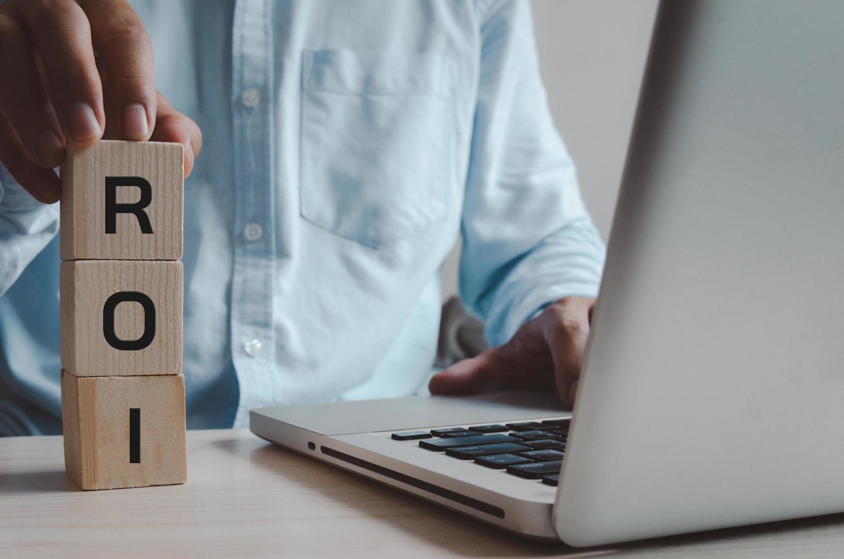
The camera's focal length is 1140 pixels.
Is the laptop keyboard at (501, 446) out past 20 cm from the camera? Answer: Yes
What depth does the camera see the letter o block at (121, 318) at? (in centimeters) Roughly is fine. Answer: 43 cm
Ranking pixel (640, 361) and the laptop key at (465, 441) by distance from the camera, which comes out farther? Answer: The laptop key at (465, 441)
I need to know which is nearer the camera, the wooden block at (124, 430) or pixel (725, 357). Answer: Pixel (725, 357)
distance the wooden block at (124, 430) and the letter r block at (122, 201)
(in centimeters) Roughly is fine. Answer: 9 cm
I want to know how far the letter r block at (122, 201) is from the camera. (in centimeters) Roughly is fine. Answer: 43 cm
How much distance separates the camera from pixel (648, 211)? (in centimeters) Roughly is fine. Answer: 31 cm
